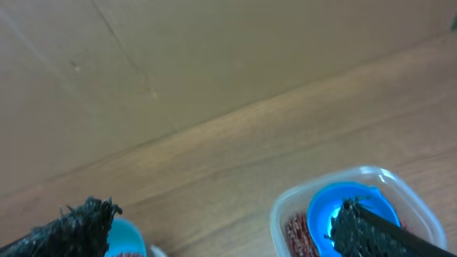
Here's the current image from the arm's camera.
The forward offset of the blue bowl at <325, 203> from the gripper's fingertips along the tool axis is 14.2 cm.
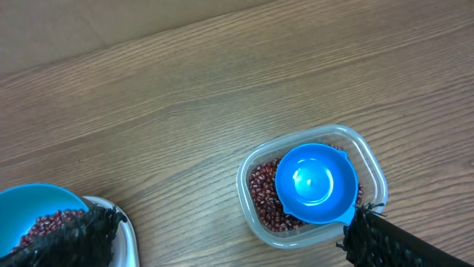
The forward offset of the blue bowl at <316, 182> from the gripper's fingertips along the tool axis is 16.8 cm.
